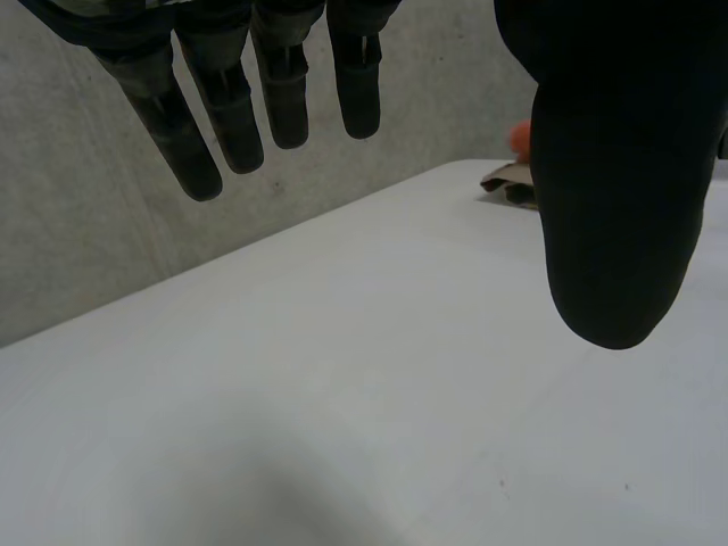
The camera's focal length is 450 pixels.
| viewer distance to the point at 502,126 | 1.075 m. |
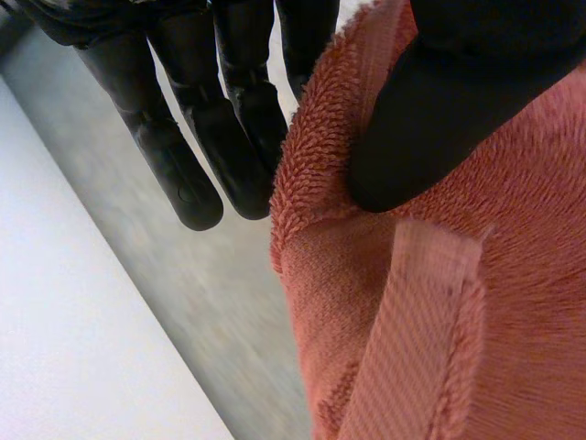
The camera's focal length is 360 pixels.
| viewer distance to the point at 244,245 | 0.692 m. |
